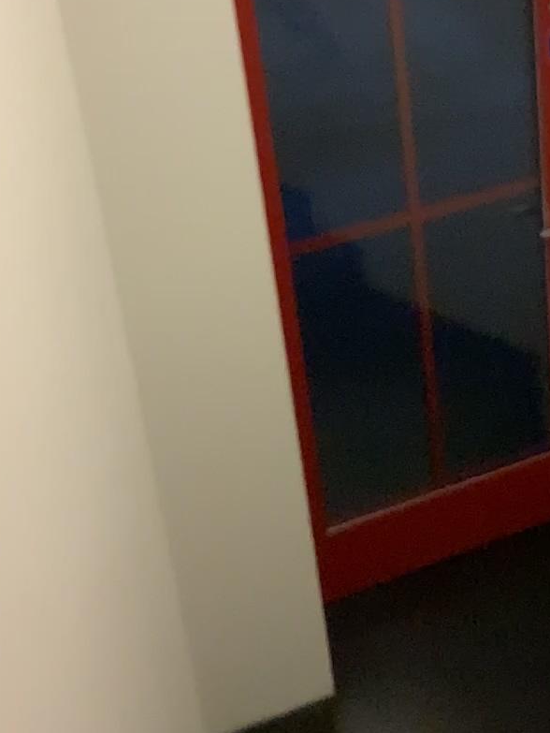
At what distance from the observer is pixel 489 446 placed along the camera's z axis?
4630 mm

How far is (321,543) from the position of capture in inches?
167

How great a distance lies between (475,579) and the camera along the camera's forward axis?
438 cm

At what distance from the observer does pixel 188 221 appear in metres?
3.28

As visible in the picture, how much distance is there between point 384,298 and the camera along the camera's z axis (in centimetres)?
425

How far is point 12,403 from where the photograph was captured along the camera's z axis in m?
2.41

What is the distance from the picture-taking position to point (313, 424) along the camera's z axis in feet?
14.4

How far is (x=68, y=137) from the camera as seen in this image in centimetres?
297
